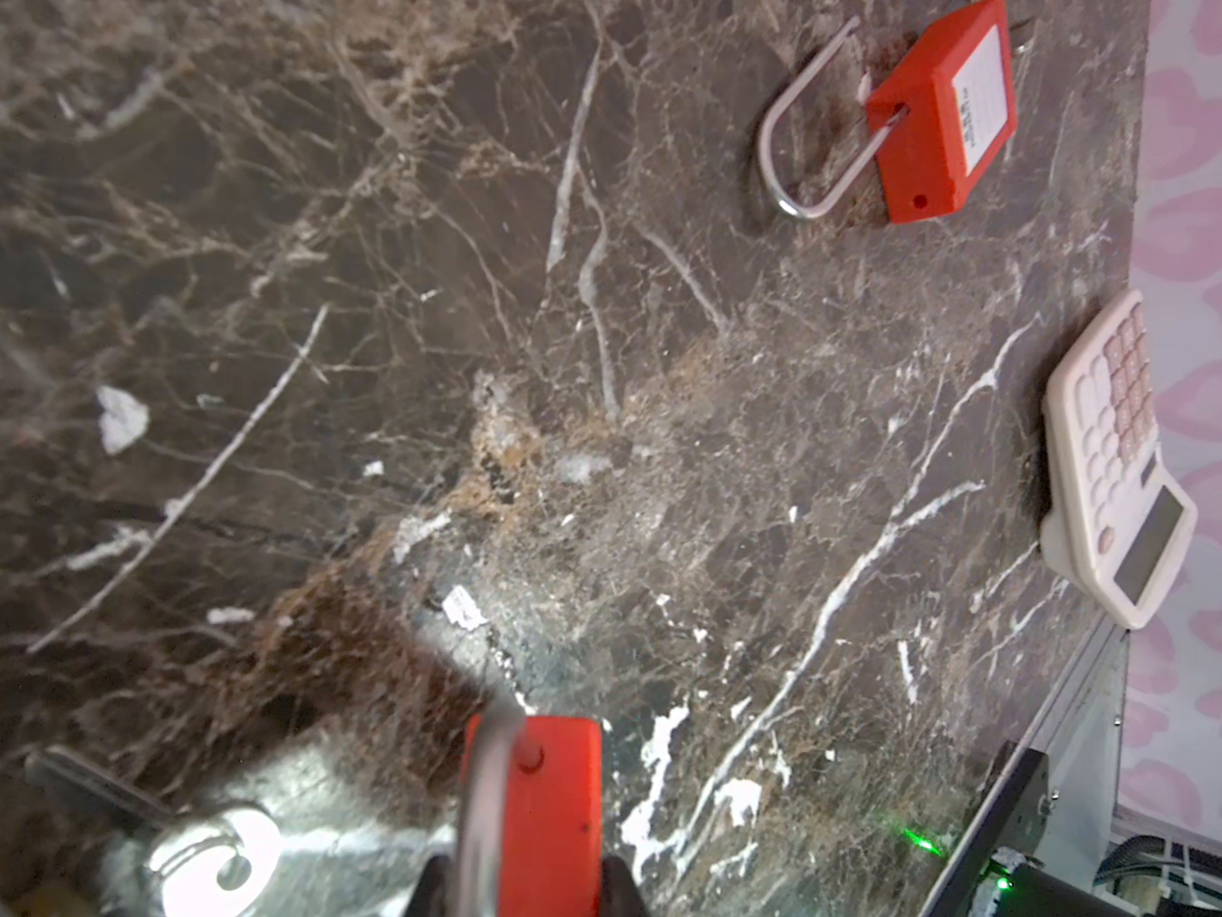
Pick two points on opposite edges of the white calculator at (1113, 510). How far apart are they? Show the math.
Actual size ~ 15.0 cm
Endpoints: (1072, 347), (1143, 625)
Size in pixels = sqrt((1143 - 1072)**2 + (625 - 347)**2) = 287 px
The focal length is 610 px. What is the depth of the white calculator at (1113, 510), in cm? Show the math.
Distance from the camera = focal length * actual size / size in pixels = 610 * 15.0 / 287 = 31.9 cm
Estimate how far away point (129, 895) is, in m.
0.101
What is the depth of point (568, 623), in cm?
14.7
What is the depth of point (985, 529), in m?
0.295
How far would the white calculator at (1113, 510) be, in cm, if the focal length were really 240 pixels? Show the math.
Distance from the camera = focal length * actual size / size in pixels = 240 * 15.0 / 287 = 12.5 cm
